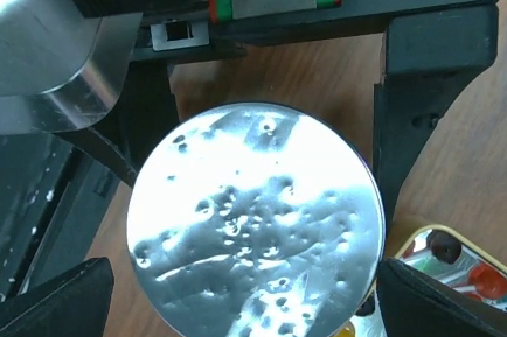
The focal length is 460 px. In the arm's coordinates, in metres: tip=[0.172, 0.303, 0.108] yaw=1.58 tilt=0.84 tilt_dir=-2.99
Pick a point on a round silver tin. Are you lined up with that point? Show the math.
Round silver tin: at (255, 219)
Where the gripper would land, going straight down: (241, 267)
Gap right in the image ≈ 0.005 m
Gap up in the image ≈ 0.016 m
Image right, in the arm's axes = (cos(yaw), sin(yaw)) = (cos(1.58), sin(1.58)) = (-0.009, 1.000)
Image up, in the arm's axes = (-sin(yaw), cos(yaw)) = (-1.000, -0.009)
Move = gap right × image right + gap up × image up = 0.005 × (-0.009, 1.000) + 0.016 × (-1.000, -0.009) = (-0.016, 0.005) m
Goal = tip + move = (0.172, 0.303) + (-0.016, 0.005) = (0.156, 0.308) m
Length of the move = √((-0.016)² + 0.005²) = 0.017 m
Lined up (within 0.02 m)? 0.017 < 0.02, so yes
